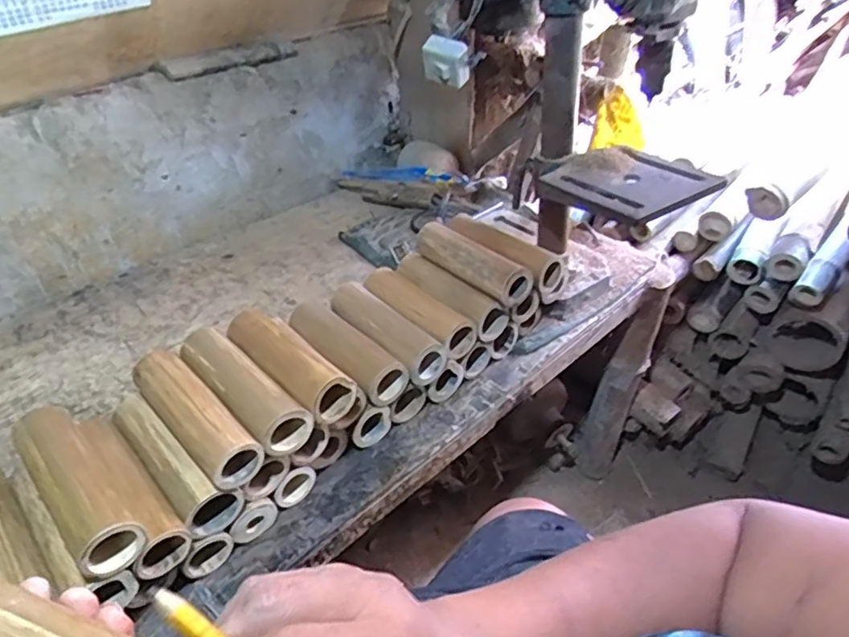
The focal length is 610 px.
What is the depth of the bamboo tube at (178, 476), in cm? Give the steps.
Opposite edges: (131, 394), (225, 530)
Physical span: about 16.8 cm
Span in the image = sqrt((225 - 131)^2 + (530 - 394)^2) = 165 px
Depth = focal length * physical span / span in the image = 610 * 16.8 / 165 = 62.1 cm
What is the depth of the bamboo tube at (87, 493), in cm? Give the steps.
Opposite edges: (32, 412), (123, 570)
Physical span: about 16.0 cm
Span in the image = sqrt((123 - 32)^2 + (570 - 412)^2) = 182 px
Depth = focal length * physical span / span in the image = 610 * 16.0 / 182 = 53.6 cm
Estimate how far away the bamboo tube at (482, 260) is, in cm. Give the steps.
Opposite edges: (421, 229), (528, 294)
Physical span: about 16.7 cm
Span in the image = sqrt((528 - 421)^2 + (294 - 229)^2) = 125 px
Depth = focal length * physical span / span in the image = 610 * 16.7 / 125 = 81.5 cm
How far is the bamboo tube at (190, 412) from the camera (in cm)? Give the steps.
Opposite edges: (141, 358), (251, 479)
Physical span: about 16.3 cm
Span in the image = sqrt((251 - 141)^2 + (479 - 358)^2) = 164 px
Depth = focal length * physical span / span in the image = 610 * 16.3 / 164 = 60.6 cm
